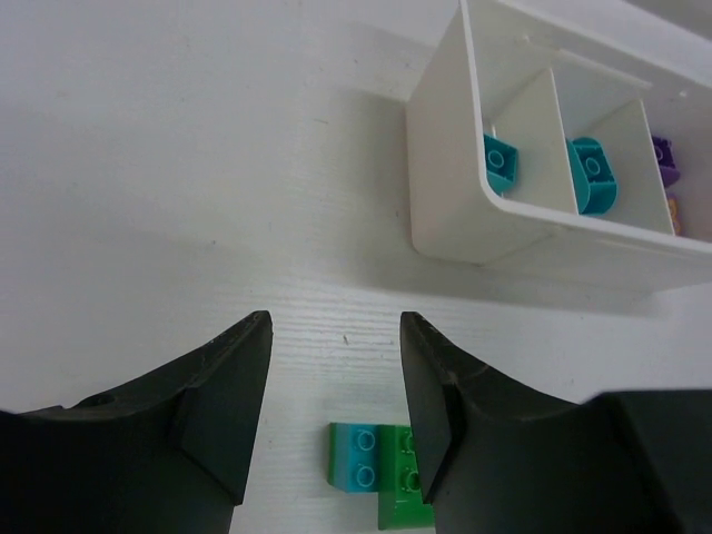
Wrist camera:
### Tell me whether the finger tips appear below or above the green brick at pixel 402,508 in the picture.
Above

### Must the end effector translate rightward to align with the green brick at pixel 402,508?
Yes

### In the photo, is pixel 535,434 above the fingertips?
No

